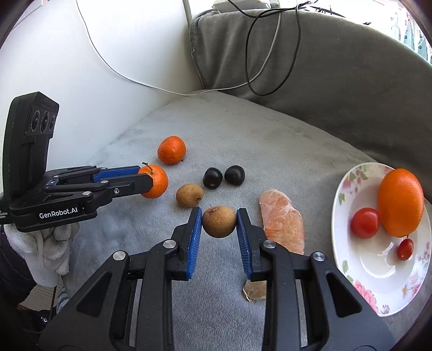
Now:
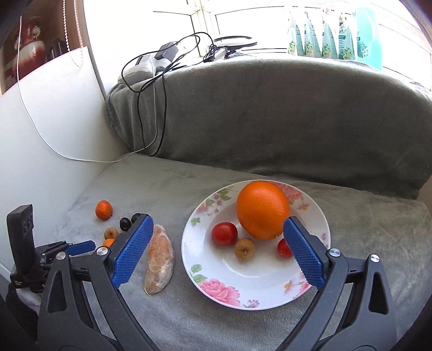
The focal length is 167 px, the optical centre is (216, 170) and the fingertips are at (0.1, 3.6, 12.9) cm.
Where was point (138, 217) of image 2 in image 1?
[237, 172]
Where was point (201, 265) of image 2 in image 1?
[347, 263]
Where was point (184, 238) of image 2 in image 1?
[333, 221]
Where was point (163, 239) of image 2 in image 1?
[297, 217]
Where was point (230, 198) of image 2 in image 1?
[367, 178]
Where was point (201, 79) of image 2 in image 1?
[353, 33]
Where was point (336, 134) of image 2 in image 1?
out of view
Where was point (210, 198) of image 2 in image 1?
[353, 172]
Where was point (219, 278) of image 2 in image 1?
[360, 280]
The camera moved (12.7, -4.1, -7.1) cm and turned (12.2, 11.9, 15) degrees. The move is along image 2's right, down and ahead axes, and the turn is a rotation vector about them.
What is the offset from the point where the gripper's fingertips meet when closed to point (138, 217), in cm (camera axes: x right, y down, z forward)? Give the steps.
In image 1: (237, 172)
Lens distortion: too large to triangulate
Depth ~ 25.4 cm
Right of the camera ~ -13.4 cm
Down from the camera ~ 8.0 cm
Offset = (right, down, depth) - fingertips = (-13.4, 8.0, 25.4) - (0.1, 3.6, 12.9) = (-13.5, 4.4, 12.5) cm
Between the fingers? no
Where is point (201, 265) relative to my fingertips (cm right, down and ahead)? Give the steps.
In image 1: (347, 263)
Lens distortion: too large to triangulate
Depth ~ 16.9 cm
Right of the camera ~ -1.7 cm
Down from the camera ~ 11.0 cm
Offset = (right, down, depth) - fingertips = (-1.7, 11.0, 16.9) - (0.1, 3.6, 12.9) = (-1.8, 7.4, 4.0) cm
Between the fingers? no
